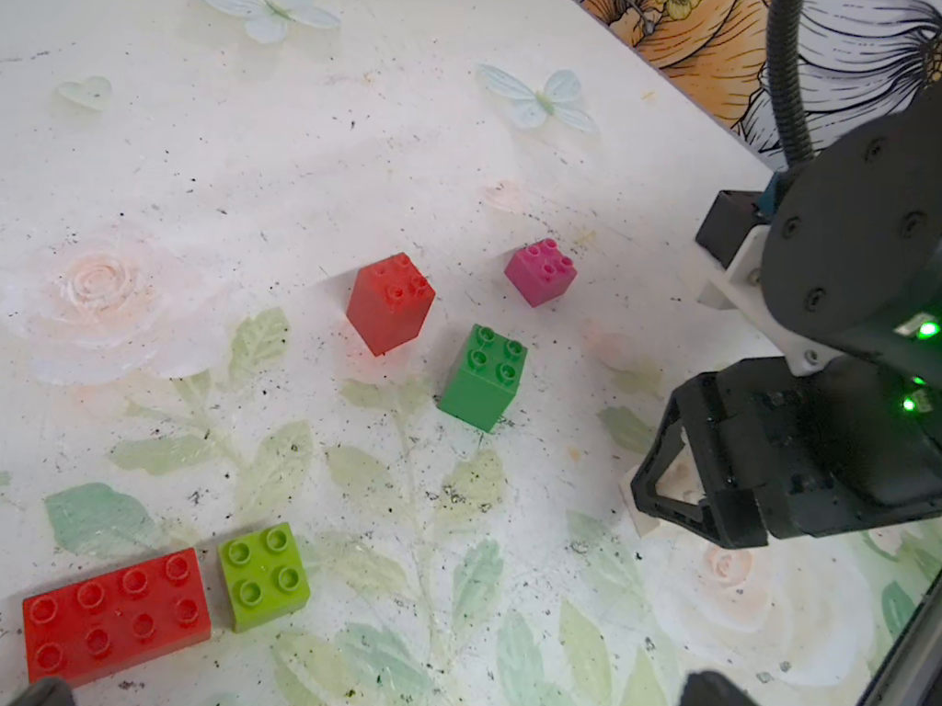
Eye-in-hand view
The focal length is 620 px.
Edge to edge, the lime square brick @ <260, 559> spans 1.2 in.
